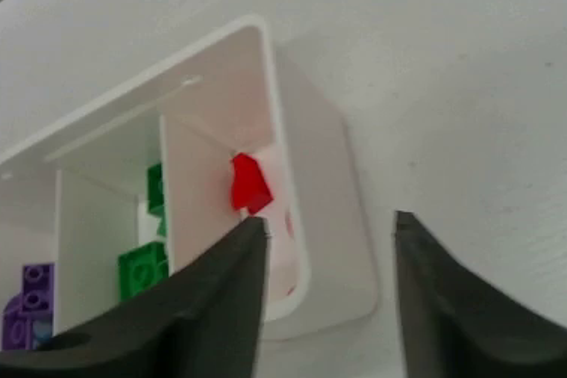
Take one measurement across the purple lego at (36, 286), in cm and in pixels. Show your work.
Physical span ≈ 3.1 cm
Endpoints: (35, 317), (38, 264)
Apparent span = √((38 - 35)² + (317 - 264)²) = 53 px
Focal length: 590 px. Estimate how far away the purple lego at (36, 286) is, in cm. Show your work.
Distance = focal length × physical span / apparent span = 590 × 3.1 / 53 = 34.5 cm
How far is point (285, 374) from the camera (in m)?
0.32
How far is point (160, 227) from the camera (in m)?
0.38
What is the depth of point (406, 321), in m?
0.11
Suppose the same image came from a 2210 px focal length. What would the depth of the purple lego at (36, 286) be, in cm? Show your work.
Distance = focal length × physical span / apparent span = 2210 × 3.1 / 53 = 129.3 cm
